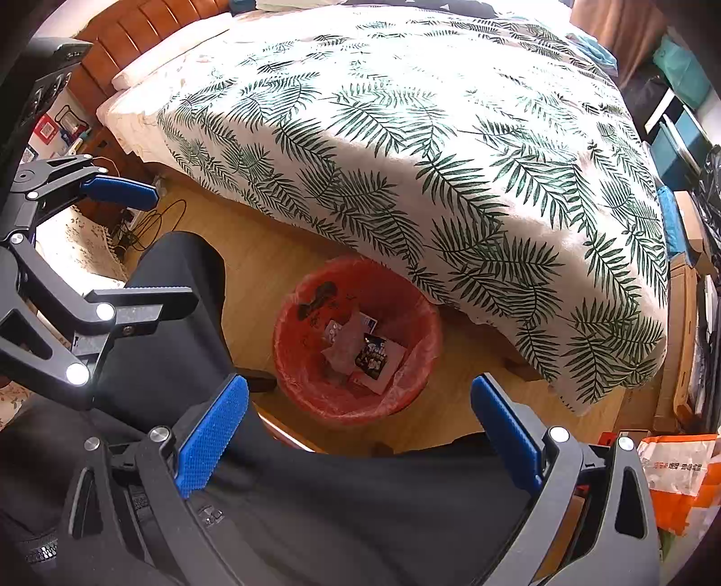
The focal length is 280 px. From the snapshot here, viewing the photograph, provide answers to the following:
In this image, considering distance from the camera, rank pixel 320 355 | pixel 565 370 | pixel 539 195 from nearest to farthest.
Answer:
pixel 539 195 → pixel 565 370 → pixel 320 355

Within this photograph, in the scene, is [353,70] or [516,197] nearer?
[516,197]

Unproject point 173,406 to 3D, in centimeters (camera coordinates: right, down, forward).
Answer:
(-18.1, 10.6, 21.7)

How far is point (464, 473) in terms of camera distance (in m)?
0.226

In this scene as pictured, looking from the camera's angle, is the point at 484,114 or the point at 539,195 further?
the point at 484,114

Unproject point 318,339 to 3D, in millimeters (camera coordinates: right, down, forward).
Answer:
(-92, 97, 670)

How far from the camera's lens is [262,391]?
69.5cm

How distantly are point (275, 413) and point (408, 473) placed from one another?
0.573 meters

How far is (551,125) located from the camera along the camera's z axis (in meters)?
0.284

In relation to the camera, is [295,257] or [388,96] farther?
[295,257]

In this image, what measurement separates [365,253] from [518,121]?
34.1 centimetres

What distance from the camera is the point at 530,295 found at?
0.970 feet

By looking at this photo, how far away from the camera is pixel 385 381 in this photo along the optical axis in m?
0.635

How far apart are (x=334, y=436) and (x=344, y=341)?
26.7 cm

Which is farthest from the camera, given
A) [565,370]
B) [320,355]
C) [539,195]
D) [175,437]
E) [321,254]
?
[321,254]

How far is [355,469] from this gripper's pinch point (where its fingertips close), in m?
0.164

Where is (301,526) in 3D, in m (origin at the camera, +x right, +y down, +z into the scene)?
(-0.046, 0.191, 0.173)

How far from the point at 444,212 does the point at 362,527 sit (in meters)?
0.323

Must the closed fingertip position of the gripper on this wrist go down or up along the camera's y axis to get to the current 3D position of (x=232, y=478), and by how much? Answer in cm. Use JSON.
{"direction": "down", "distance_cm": 12.4}

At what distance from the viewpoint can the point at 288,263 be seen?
0.867 meters

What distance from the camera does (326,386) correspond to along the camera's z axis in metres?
0.566

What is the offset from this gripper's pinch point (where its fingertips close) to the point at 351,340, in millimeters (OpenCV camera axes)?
(-13, 61, 537)

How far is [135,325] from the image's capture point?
0.086 m

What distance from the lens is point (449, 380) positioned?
2.318 feet

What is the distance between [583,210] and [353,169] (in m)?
0.287

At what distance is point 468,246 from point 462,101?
0.736 feet

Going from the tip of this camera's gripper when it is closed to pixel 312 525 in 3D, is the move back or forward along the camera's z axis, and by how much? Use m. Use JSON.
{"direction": "forward", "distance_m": 0.046}
